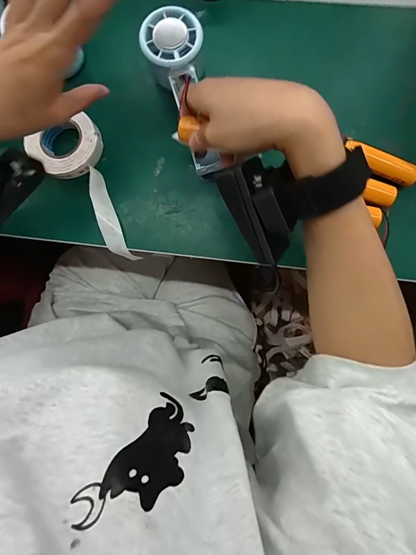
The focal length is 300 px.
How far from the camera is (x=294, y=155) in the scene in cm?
16.6

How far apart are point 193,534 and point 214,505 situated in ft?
0.065

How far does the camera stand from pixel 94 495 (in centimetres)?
18.3

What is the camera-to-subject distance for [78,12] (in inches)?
5.96

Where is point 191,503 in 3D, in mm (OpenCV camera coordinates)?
(-8, 105, 186)

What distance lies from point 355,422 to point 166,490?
0.354ft

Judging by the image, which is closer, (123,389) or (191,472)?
(191,472)

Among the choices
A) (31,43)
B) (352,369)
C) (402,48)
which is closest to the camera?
(31,43)

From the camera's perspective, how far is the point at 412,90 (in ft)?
0.905

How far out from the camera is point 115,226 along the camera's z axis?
0.306 m

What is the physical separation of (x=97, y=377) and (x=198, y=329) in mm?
244

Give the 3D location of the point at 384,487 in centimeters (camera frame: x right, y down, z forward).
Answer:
(8.5, 9.3, 17.4)

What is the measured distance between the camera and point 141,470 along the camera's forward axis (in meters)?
0.186

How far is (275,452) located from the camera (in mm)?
258

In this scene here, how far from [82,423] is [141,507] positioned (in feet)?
0.212

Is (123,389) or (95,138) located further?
(95,138)

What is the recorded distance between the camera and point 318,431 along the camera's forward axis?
207 millimetres

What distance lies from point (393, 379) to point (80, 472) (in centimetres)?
19.0

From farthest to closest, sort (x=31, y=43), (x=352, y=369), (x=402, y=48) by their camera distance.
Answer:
(x=402, y=48)
(x=352, y=369)
(x=31, y=43)

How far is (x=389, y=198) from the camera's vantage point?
268 mm

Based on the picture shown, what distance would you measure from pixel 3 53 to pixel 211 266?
1.316 ft

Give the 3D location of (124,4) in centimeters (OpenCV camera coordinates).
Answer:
(-10.0, -32.5, 29.0)
